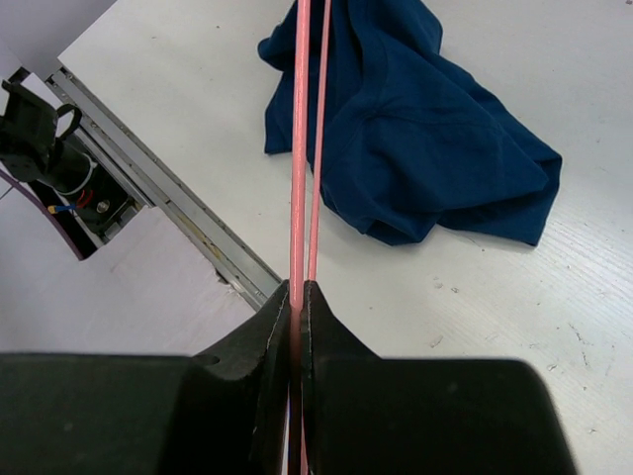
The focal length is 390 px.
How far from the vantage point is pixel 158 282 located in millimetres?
462

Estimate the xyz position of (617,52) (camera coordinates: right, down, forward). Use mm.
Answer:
(317, -200, 404)

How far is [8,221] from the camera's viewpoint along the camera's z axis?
578mm

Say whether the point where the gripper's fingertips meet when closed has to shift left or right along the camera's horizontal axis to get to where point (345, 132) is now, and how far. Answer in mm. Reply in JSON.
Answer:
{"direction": "right", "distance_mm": 32}

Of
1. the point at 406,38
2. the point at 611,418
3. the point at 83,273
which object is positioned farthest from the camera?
the point at 83,273

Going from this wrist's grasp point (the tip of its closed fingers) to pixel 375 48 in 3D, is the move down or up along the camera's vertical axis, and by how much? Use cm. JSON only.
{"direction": "up", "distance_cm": 18.8}

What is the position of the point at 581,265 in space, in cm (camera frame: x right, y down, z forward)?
(23.8, 2.0, 34.5)

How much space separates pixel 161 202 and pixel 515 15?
1.626ft

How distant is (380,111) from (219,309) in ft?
0.870

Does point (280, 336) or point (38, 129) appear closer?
point (280, 336)

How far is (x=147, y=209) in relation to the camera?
50.6 centimetres

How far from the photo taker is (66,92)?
660mm

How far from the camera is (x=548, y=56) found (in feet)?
1.392

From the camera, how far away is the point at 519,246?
14.36 inches

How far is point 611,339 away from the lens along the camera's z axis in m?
0.320

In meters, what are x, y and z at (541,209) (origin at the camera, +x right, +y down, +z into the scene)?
(0.208, -0.032, 0.356)

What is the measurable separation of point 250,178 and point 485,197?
270mm

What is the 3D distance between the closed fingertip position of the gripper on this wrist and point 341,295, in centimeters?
25.2

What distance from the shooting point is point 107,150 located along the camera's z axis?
57.9 centimetres

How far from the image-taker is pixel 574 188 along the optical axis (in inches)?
14.55

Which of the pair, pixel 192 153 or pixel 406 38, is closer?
pixel 406 38

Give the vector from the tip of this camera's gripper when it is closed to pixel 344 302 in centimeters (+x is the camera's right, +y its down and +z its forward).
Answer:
(3.4, 4.3, 24.4)

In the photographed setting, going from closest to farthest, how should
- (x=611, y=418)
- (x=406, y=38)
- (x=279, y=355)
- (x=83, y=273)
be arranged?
1. (x=279, y=355)
2. (x=611, y=418)
3. (x=406, y=38)
4. (x=83, y=273)

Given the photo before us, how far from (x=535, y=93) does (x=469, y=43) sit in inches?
4.13

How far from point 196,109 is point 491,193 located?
409 millimetres

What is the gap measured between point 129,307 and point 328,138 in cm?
31.2
